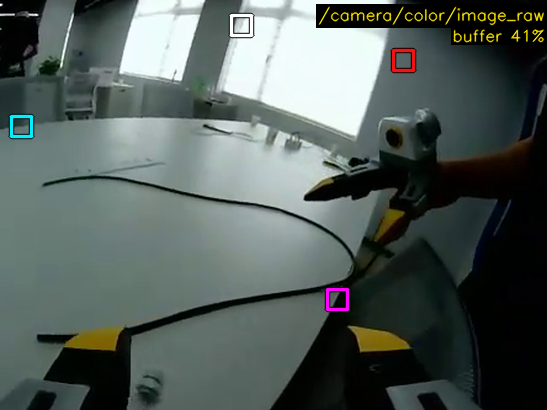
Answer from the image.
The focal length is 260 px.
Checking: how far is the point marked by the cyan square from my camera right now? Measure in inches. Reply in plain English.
By my estimate, the point marked by the cyan square is 25.2 inches from the camera.

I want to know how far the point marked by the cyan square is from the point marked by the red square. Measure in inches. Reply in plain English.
Straight-line distance, the point marked by the cyan square to the point marked by the red square: 111.4 inches.

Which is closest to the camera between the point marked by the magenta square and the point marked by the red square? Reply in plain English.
Between the point marked by the magenta square and the point marked by the red square, the one that comes first in depth is the point marked by the magenta square.

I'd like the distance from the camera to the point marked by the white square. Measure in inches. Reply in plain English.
From where the picture was taken, the point marked by the white square is about 108.6 inches away.

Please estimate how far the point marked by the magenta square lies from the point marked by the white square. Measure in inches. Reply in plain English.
Taking depth into account, the point marked by the magenta square and the point marked by the white square are 135.1 inches apart.

